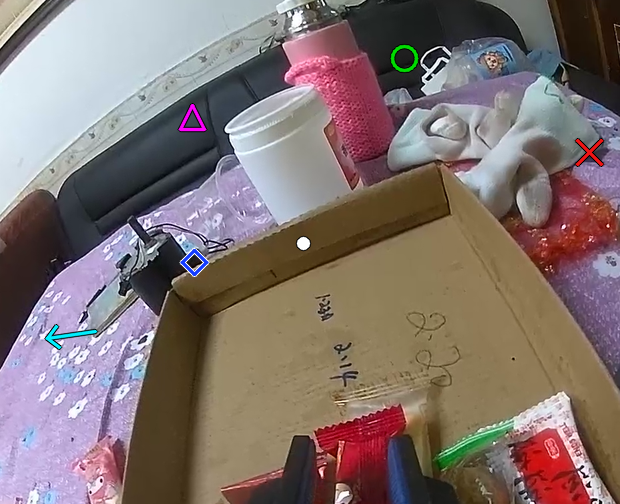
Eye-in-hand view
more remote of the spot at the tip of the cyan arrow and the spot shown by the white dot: spot at the tip of the cyan arrow
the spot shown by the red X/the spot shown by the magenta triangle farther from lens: spot shown by the magenta triangle
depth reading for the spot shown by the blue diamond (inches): 15
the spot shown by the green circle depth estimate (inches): 48
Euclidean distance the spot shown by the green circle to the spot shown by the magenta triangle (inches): 29
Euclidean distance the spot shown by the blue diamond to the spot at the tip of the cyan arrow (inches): 12
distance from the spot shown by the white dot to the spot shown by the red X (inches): 9
